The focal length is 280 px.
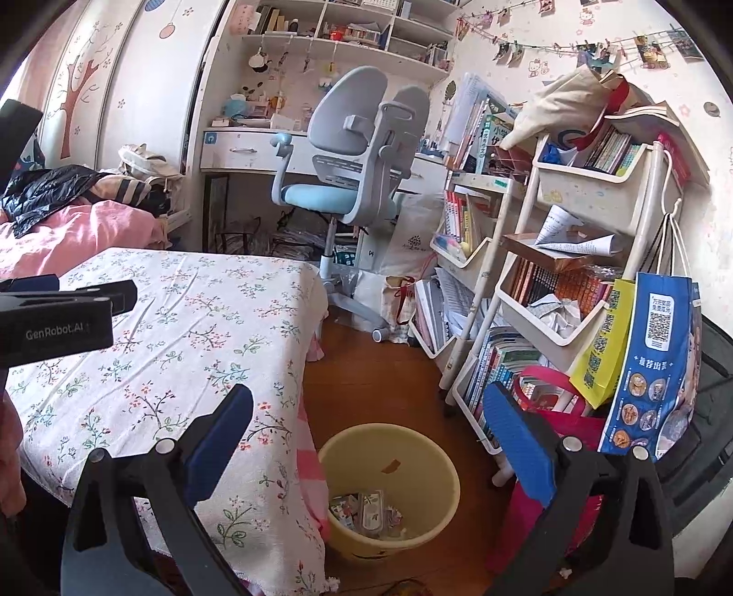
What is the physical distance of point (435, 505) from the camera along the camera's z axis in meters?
0.371

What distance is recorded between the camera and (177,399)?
192 mm

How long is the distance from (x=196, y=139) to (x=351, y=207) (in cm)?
83.4

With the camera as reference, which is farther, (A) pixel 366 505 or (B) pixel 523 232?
(B) pixel 523 232

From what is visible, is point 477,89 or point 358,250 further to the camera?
point 358,250

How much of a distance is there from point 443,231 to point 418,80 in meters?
1.317

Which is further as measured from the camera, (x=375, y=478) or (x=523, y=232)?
(x=523, y=232)

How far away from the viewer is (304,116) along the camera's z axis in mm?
1417

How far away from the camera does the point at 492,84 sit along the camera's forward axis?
88.6 centimetres

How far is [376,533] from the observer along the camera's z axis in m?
0.414

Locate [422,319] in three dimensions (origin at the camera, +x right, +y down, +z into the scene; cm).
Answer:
(19.3, 3.9, 95.6)

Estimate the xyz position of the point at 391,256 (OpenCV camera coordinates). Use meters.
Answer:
(0.093, -0.193, 1.031)

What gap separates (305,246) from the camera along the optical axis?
1563 mm

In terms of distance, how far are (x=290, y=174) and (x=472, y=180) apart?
810 millimetres

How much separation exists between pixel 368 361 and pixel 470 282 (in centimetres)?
45.7

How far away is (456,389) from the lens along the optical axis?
2.432 feet

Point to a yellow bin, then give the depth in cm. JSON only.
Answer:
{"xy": [403, 463], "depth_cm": 45.1}

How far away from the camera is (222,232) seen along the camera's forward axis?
141.7cm
